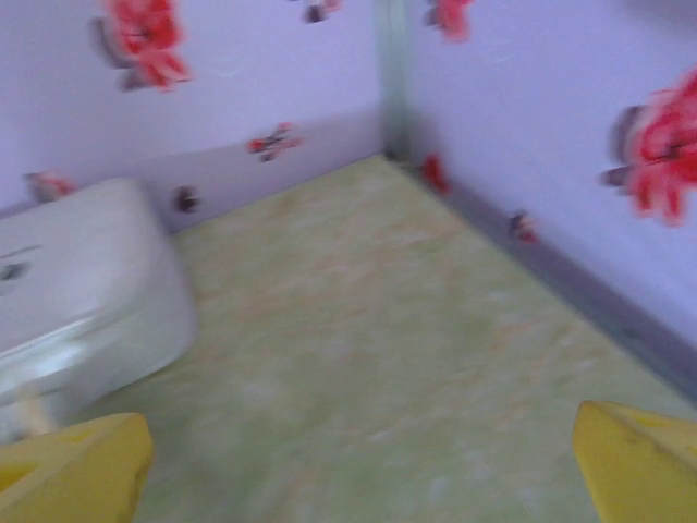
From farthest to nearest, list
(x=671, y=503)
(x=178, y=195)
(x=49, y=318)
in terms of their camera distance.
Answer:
(x=178, y=195)
(x=49, y=318)
(x=671, y=503)

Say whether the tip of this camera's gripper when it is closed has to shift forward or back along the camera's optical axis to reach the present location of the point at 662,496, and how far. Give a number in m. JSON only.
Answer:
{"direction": "back", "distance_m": 0.025}

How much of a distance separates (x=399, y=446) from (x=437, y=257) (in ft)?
0.673

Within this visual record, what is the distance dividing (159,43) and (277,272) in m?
0.275

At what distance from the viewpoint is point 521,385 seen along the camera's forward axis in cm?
33.5

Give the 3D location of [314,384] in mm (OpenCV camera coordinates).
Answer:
(-32, 104, 361)

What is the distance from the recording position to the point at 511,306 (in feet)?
1.285

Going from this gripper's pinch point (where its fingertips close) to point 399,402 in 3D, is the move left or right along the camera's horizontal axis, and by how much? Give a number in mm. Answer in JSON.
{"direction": "right", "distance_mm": 36}

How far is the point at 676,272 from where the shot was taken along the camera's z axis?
33.8cm

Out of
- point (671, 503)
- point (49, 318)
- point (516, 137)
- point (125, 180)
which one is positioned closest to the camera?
point (671, 503)

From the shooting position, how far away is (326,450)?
31.9 cm

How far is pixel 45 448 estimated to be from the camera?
0.075 metres

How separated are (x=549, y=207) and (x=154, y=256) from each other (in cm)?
38.9

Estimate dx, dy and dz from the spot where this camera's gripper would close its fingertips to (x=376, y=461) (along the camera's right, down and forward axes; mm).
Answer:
(16, 109, 215)

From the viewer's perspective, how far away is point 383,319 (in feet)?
1.315

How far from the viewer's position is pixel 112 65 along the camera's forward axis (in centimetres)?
44.0

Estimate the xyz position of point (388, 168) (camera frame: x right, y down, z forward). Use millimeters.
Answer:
(51, -131, 591)

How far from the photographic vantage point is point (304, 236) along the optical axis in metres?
0.506

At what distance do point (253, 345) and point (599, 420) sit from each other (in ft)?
1.144

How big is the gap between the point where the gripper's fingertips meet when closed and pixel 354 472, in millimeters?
241

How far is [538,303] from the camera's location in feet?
1.282

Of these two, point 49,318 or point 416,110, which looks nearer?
point 49,318

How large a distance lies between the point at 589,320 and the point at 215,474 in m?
0.335

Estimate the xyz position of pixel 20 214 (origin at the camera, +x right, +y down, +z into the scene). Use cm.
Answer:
(-36.0, -5.2, 45.5)

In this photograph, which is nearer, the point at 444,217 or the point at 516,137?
the point at 516,137

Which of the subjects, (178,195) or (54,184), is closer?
(54,184)

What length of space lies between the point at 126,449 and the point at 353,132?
0.573 meters
